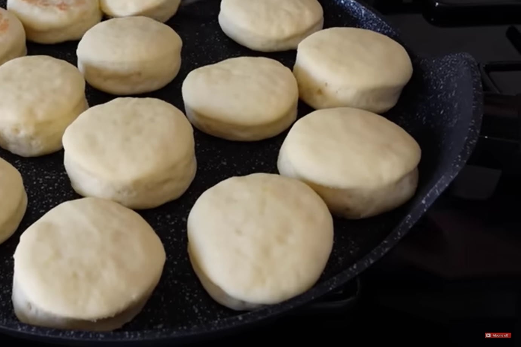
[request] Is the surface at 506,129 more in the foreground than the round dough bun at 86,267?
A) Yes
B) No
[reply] B
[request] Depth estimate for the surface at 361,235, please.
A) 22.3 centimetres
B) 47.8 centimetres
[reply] B
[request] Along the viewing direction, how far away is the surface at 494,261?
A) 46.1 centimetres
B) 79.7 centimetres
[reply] A
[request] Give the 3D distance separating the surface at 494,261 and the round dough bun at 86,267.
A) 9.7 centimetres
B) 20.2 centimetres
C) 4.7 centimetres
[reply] B
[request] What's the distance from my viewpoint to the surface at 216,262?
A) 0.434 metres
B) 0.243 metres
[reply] A
